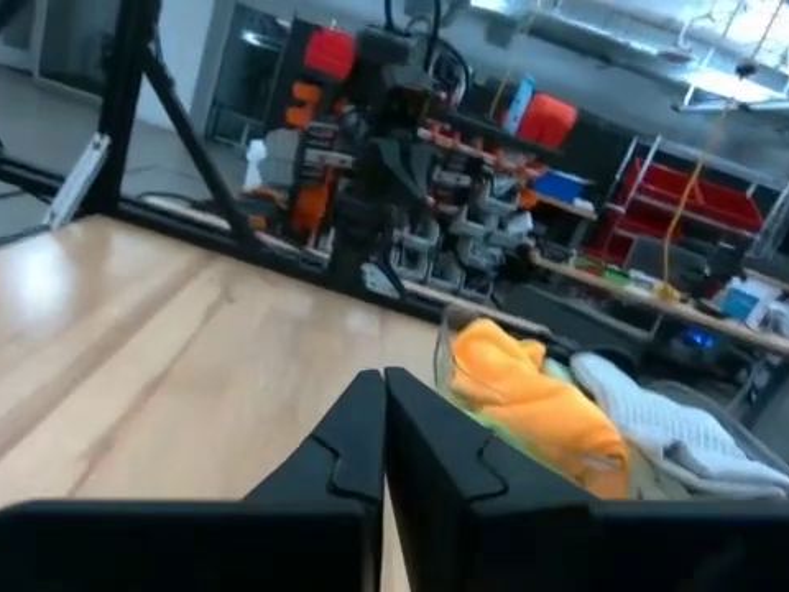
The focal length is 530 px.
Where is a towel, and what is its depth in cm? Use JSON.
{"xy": [531, 402], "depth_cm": 36.4}
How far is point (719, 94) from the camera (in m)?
4.365
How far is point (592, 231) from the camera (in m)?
3.711
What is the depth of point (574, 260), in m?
2.391
